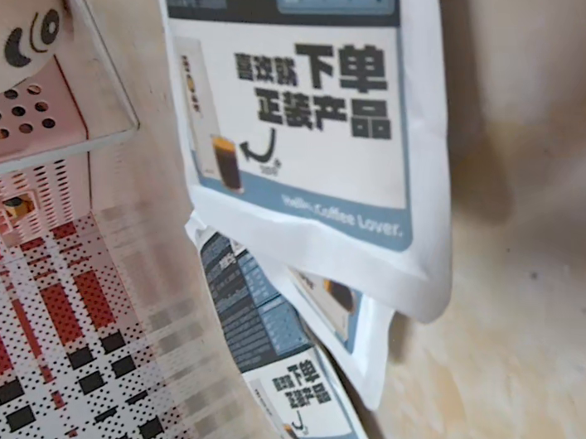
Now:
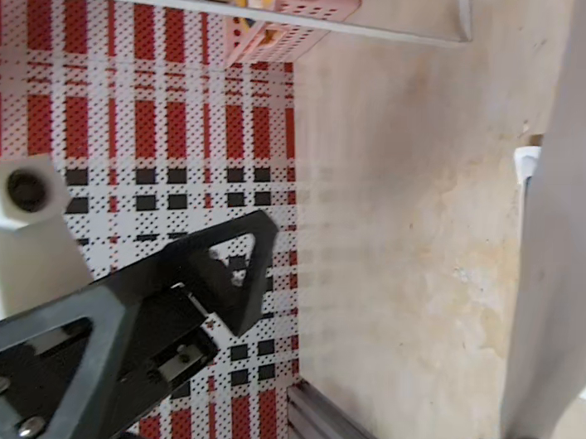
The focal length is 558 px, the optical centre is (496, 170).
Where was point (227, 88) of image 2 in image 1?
[35, 272]
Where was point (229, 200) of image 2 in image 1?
[83, 386]
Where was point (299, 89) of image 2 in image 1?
[114, 238]
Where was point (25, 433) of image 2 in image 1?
out of view
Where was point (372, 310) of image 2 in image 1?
out of view
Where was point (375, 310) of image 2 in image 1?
out of view
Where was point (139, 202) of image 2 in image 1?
out of view
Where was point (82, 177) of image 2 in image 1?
out of view
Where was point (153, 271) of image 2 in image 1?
out of view
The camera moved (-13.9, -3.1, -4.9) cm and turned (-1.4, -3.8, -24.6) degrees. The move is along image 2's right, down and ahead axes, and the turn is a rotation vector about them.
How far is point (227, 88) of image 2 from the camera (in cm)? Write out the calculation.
Same point in image 1: (35, 272)
Lens distortion: small, but non-square pixels can throw off triangulation
Depth by eye ~ 75.3 cm
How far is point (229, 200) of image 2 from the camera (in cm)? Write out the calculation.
Same point in image 1: (83, 386)
Lens distortion: small, but non-square pixels can throw off triangulation
Depth by eye ~ 74.6 cm
